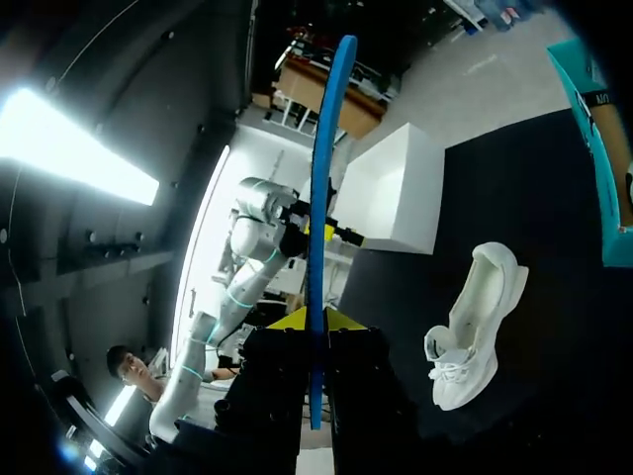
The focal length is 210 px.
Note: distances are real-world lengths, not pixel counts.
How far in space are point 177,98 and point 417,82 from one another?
375.2 cm

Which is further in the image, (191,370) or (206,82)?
(206,82)

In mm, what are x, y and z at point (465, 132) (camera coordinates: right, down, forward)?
(1186, -817, 1235)

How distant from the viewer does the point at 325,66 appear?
2.420 m

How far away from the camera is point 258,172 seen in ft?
14.603

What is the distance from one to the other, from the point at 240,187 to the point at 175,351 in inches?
208.95

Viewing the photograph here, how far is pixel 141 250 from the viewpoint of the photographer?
108.84 inches

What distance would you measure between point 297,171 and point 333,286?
2825 millimetres

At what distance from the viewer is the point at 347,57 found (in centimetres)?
6.7

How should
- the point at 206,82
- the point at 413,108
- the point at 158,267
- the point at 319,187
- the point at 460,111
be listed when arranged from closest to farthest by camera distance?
the point at 319,187, the point at 460,111, the point at 413,108, the point at 206,82, the point at 158,267

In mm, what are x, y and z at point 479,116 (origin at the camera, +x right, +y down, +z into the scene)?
(1264, -920, 1082)

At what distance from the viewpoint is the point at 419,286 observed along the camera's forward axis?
0.450m

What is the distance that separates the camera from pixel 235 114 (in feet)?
13.982

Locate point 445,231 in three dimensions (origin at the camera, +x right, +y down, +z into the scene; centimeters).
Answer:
(29.7, -0.6, 42.5)

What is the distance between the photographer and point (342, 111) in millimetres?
3016

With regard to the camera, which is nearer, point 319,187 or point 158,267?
point 319,187

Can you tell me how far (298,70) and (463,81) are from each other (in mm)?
2320

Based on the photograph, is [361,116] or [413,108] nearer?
[413,108]

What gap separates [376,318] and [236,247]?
17.11 inches

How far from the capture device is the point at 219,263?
140.3 cm

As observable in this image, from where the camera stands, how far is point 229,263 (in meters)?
1.427

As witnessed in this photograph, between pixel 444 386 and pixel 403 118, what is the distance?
2.812 m

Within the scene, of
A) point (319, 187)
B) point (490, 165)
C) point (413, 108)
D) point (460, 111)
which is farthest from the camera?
point (413, 108)
